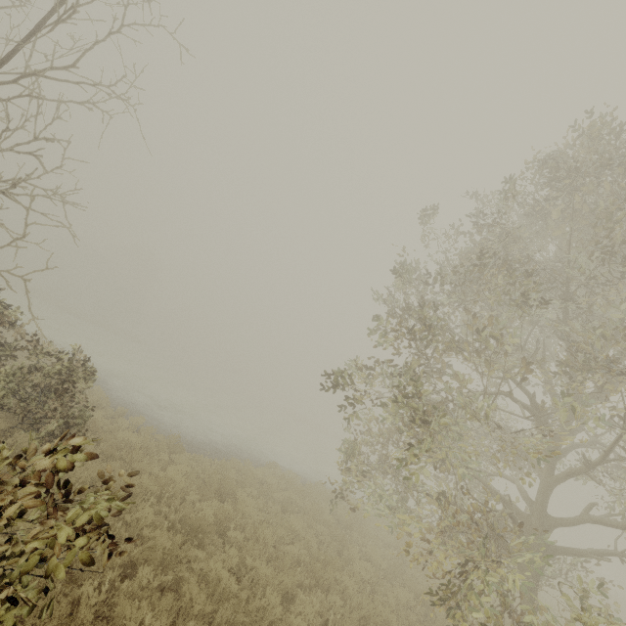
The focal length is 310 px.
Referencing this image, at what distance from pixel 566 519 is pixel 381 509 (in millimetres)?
4639

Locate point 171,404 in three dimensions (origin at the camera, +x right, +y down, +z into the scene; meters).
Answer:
(-9.18, 5.94, 20.33)

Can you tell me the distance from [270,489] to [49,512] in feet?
35.1

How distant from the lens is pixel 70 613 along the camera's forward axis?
13.6ft

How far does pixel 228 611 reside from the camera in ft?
16.1

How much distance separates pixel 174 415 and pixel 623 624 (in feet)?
60.3

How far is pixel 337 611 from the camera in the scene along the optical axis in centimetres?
639

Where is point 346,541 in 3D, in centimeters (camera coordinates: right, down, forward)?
(107, 726, 995)

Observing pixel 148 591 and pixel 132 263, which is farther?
pixel 132 263

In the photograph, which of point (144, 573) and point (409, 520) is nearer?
point (144, 573)

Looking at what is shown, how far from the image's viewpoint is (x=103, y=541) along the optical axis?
6.92 feet

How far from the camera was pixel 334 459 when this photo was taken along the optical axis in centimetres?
3459

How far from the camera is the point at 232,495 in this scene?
9953 millimetres

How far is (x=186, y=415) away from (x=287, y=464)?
6.91 meters

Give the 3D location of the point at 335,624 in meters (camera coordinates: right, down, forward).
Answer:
(0.45, 6.10, 6.13)

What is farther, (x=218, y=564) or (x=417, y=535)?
(x=417, y=535)

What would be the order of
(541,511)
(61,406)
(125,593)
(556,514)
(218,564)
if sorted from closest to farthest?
(125,593) → (218,564) → (61,406) → (541,511) → (556,514)

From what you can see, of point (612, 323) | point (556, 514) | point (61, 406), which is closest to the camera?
point (612, 323)

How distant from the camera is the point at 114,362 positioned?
26.1 metres

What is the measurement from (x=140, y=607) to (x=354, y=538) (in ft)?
29.1
